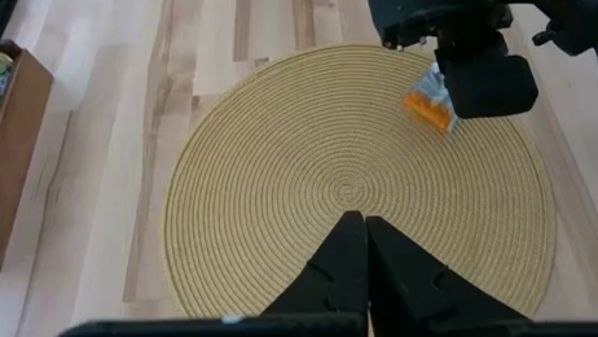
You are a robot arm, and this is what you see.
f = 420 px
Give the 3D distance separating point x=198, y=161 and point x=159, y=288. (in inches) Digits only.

5.0

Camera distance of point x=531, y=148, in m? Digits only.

0.385

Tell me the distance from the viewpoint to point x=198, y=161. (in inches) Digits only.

17.1

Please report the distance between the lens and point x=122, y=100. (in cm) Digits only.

49.2

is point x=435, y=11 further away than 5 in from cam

Yes

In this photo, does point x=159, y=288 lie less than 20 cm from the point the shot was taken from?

No

